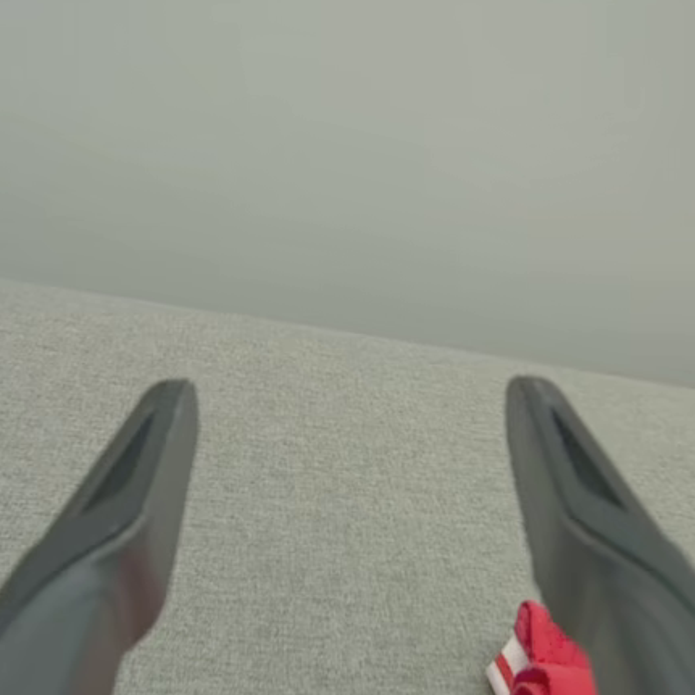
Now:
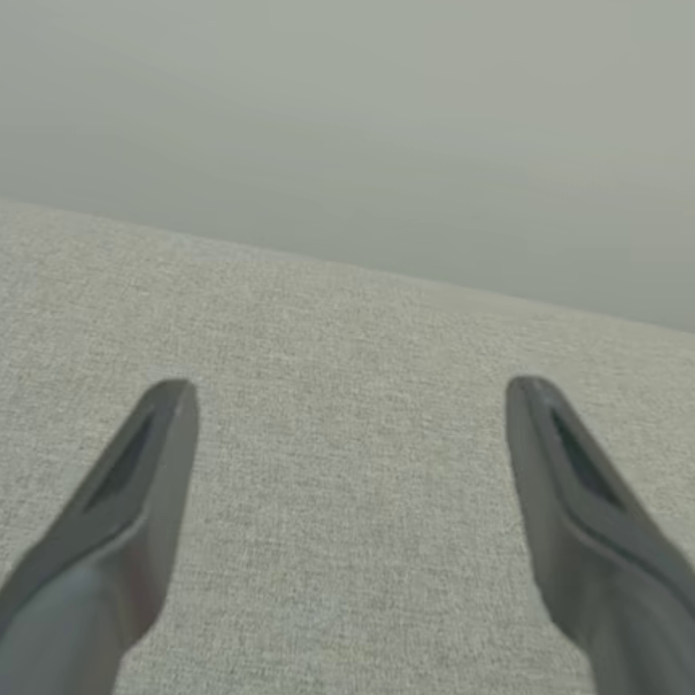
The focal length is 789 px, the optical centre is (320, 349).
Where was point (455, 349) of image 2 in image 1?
[349, 393]
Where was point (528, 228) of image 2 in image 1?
[431, 276]
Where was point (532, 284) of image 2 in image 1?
[439, 329]
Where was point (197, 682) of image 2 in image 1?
out of view
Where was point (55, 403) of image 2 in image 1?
out of view
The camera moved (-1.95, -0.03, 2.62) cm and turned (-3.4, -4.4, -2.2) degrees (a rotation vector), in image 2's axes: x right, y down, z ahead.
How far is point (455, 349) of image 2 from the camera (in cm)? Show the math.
Same point in image 1: (349, 393)
Lens distortion: small
With the camera's turn undone = (349, 393) rotated by (3.4, 4.4, 2.2) degrees = (409, 348)
Parallax in x = 409 − 455 = -46 px
Pixels from centre = 409 − 320 = 89 px
Depth = (focal length × move right − pixels from centre × move ahead) ÷ parallax = (789 × (-1.95) − 89 × 2.62) ÷ (-46) = (-1538.55 − 233.18) ÷ (-46) = -1771.73 ÷ (-46) = 38.5 cm
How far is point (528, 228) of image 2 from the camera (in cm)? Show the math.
Same point in image 1: (431, 276)
Lens distortion: small
With the camera's turn undone = (431, 276) rotated by (3.4, 4.4, 2.2) degrees = (498, 233)
Parallax in x = 498 − 528 = -30 px
Pixels from centre = 498 − 320 = 178 px
Depth = (focal length × move right − pixels from centre × move ahead) ÷ parallax = (789 × (-1.95) − 178 × 2.62) ÷ (-30) = (-1538.55 − 466.36) ÷ (-30) = -2004.91 ÷ (-30) = 66.8 cm
